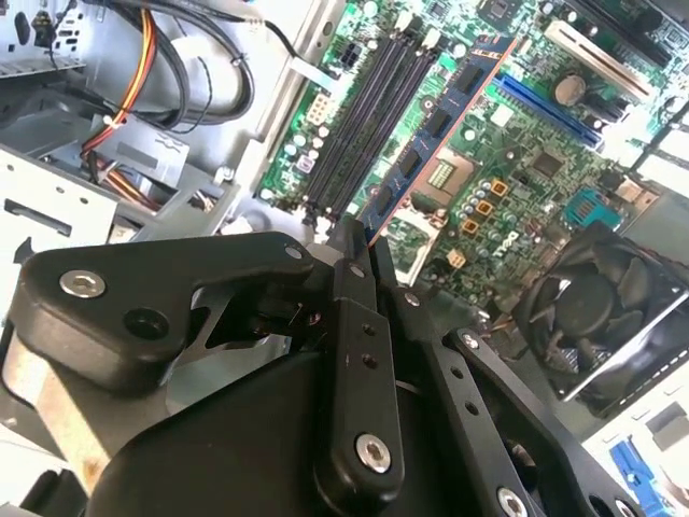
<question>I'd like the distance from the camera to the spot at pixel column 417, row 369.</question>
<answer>Its depth is about 9.3 cm.</answer>
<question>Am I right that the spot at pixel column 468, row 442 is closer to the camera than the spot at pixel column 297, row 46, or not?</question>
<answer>yes</answer>
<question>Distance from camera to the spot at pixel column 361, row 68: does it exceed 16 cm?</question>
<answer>yes</answer>
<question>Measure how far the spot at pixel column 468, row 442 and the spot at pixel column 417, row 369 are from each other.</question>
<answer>My estimate is 2.3 cm.</answer>
